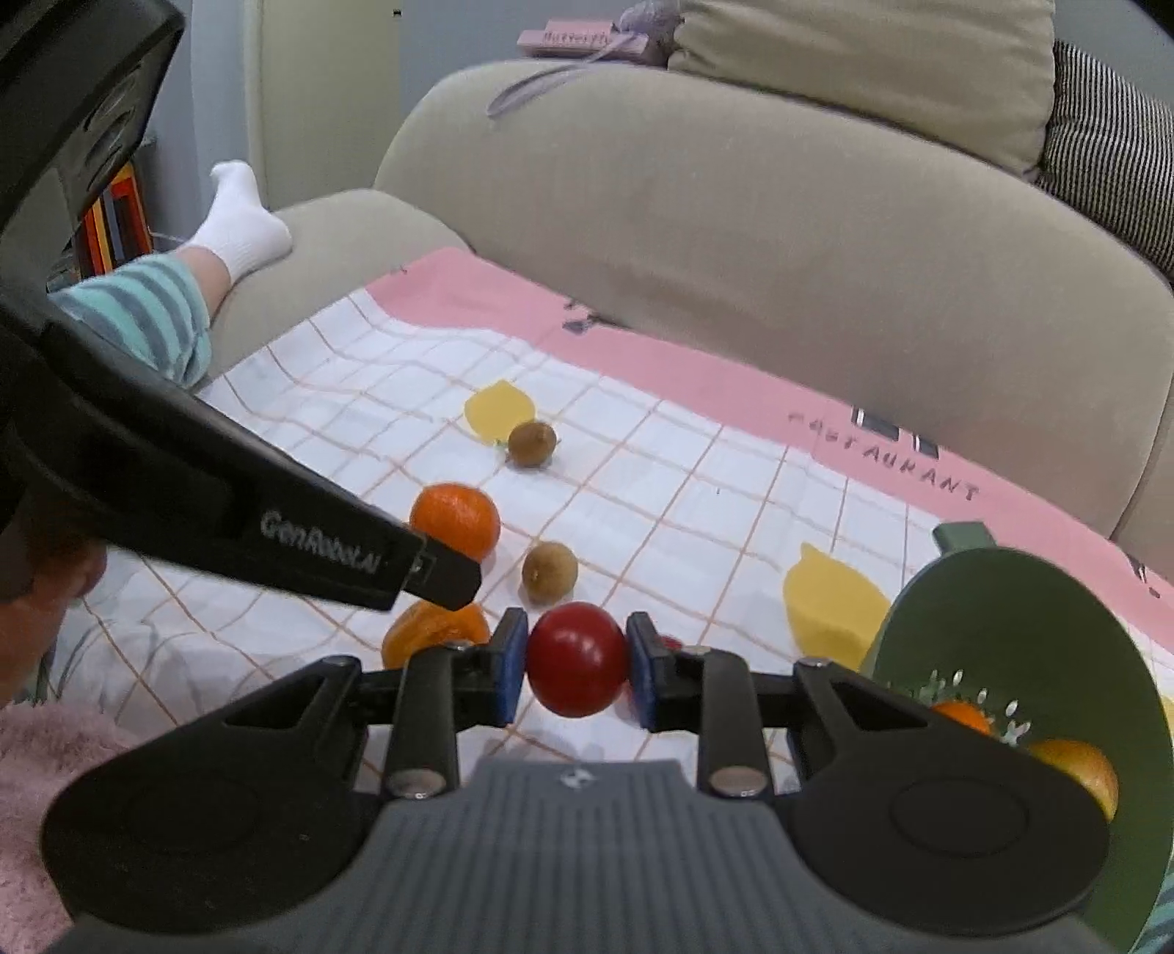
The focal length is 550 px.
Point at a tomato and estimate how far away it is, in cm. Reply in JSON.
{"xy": [577, 657], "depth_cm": 13.0}
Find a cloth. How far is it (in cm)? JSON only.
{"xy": [697, 507], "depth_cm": 30.6}
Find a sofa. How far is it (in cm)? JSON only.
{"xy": [734, 219], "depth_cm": 44.2}
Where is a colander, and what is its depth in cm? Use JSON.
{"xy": [1027, 624], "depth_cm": 19.0}
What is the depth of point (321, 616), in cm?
23.4
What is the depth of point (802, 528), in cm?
29.9
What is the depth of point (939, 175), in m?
0.351
